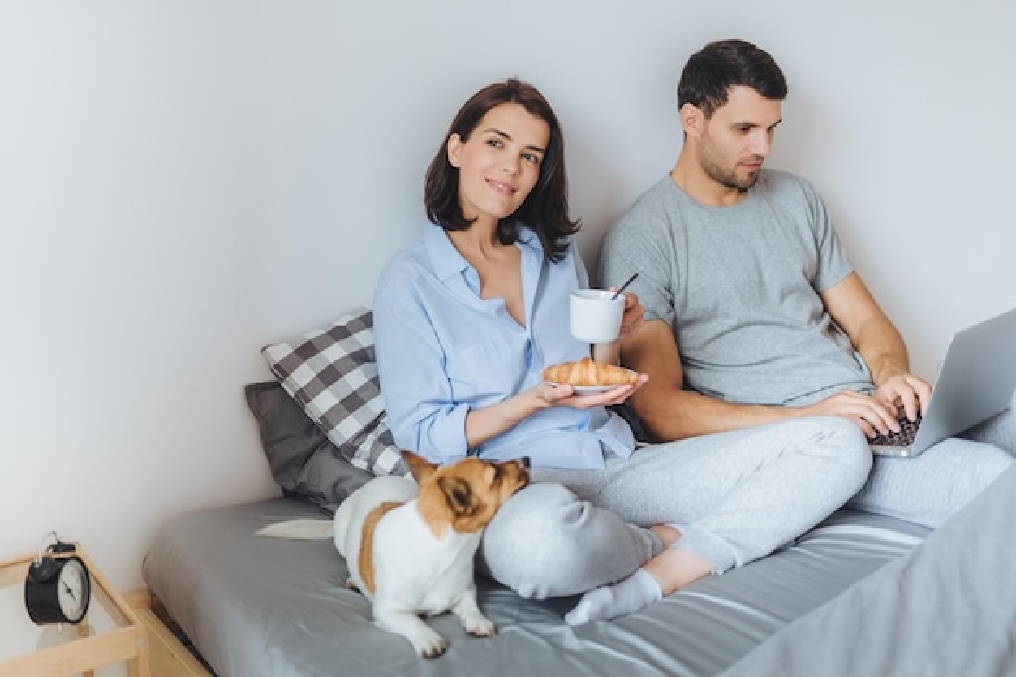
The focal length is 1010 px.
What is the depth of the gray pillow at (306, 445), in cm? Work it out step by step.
Opposite edges: (245, 387), (350, 493)
Actual size: about 27.1 cm
Apparent size = sqrt((350 - 245)^2 + (493 - 387)^2) = 149 px
Depth = focal length * actual size / apparent size = 1010 * 27.1 / 149 = 183.7 cm
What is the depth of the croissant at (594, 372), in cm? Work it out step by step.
Opposite edges: (541, 374), (637, 374)
Actual size: about 14.5 cm
Apparent size = 637 - 541 = 96 px
Depth = focal length * actual size / apparent size = 1010 * 14.5 / 96 = 152.6 cm
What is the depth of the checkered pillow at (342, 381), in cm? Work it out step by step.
Opposite edges: (353, 310), (387, 475)
Actual size: about 30.0 cm
Apparent size = sqrt((387 - 353)^2 + (475 - 310)^2) = 168 px
Depth = focal length * actual size / apparent size = 1010 * 30.0 / 168 = 180.4 cm
